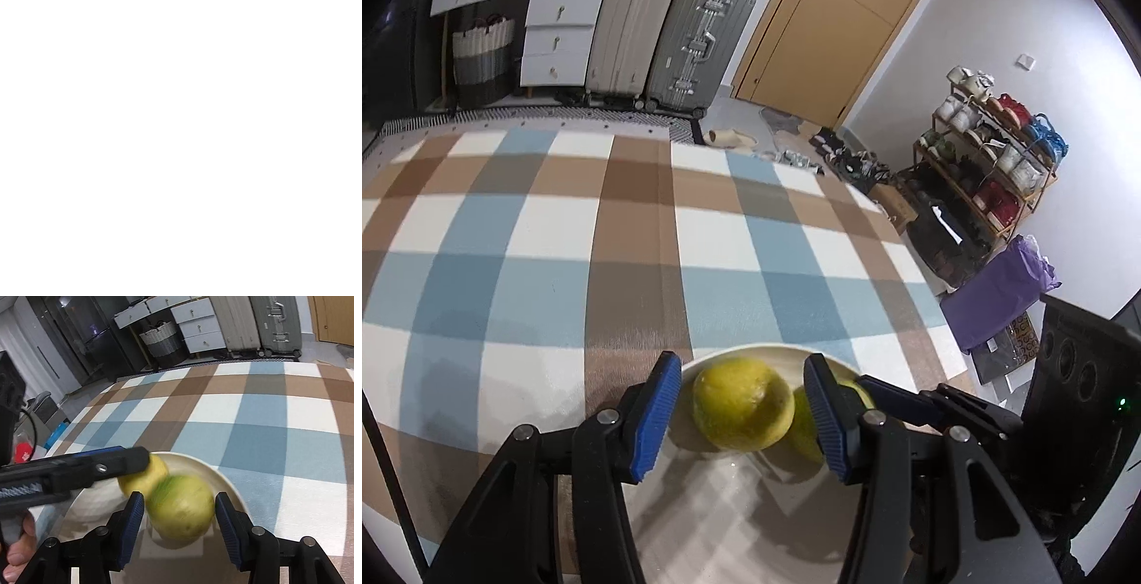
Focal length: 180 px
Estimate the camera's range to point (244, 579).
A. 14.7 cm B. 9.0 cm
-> B
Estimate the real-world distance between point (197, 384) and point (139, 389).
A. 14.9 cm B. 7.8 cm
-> A
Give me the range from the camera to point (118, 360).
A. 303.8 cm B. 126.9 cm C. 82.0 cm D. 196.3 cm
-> D
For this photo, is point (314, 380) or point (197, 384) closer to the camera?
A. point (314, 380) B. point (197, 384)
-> A
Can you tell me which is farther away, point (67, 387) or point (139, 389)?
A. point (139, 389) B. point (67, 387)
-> B
